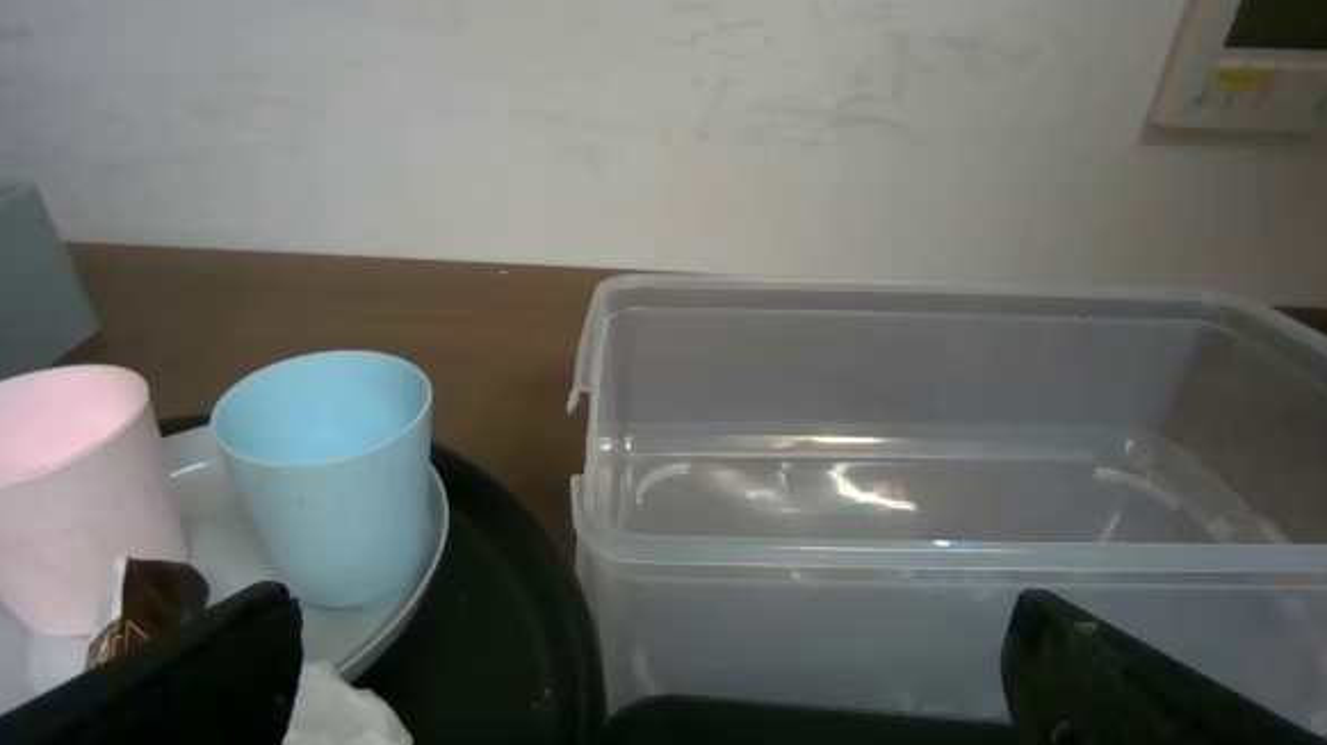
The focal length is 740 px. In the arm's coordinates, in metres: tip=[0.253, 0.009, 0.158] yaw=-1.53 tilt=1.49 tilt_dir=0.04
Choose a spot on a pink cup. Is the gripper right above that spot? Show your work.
Pink cup: pixel (49, 502)
Where the gripper would land: below the picture
Offset right in the picture ≈ -0.194 m
Offset up in the picture ≈ 0.118 m
Picture right, in the arm's axes = (cos(yaw), sin(yaw)) = (cos(-1.53), sin(-1.53)) = (0.041, -0.999)
Picture up, in the arm's axes = (-sin(yaw), cos(yaw)) = (0.999, 0.041)
Move = offset right * picture right + offset up * picture up = -0.194 * (0.041, -0.999) + 0.118 * (0.999, 0.041) = (0.110, 0.199) m
Goal = tip + move = (0.253, 0.009) + (0.110, 0.199) = (0.363, 0.208) m
Length of the move = sqrt(0.110^2 + 0.199^2) = 0.227 m
Lined up (within 0.02 m)? 0.227 >= 0.02, so no
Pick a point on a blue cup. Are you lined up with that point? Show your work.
Blue cup: pixel (322, 422)
Where the gripper would land: below the picture
Offset right in the picture ≈ -0.132 m
Offset up in the picture ≈ 0.182 m
Picture right, in the arm's axes = (cos(yaw), sin(yaw)) = (cos(-1.53), sin(-1.53)) = (0.041, -0.999)
Picture up, in the arm's axes = (-sin(yaw), cos(yaw)) = (0.999, 0.041)
Move = offset right * picture right + offset up * picture up = -0.132 * (0.041, -0.999) + 0.182 * (0.999, 0.041) = (0.176, 0.139) m
Goal = tip + move = (0.253, 0.009) + (0.176, 0.139) = (0.429, 0.148) m
Length of the move = sqrt(0.176^2 + 0.139^2) = 0.224 m
Lined up (within 0.02 m)? 0.224 >= 0.02, so no
